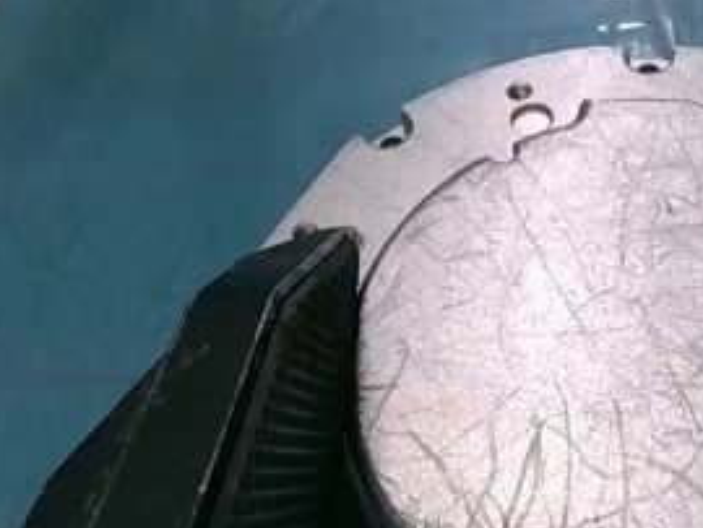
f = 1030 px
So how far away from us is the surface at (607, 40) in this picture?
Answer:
I'd estimate 19.3 cm.
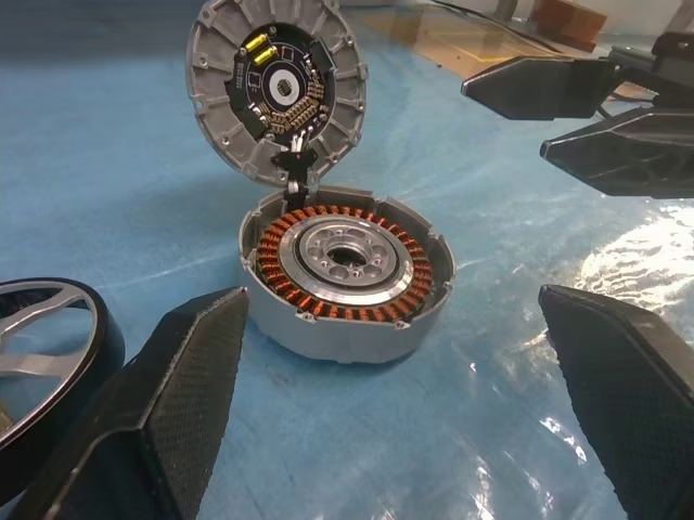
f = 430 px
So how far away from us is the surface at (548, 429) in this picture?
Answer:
I'd estimate 16.5 cm.
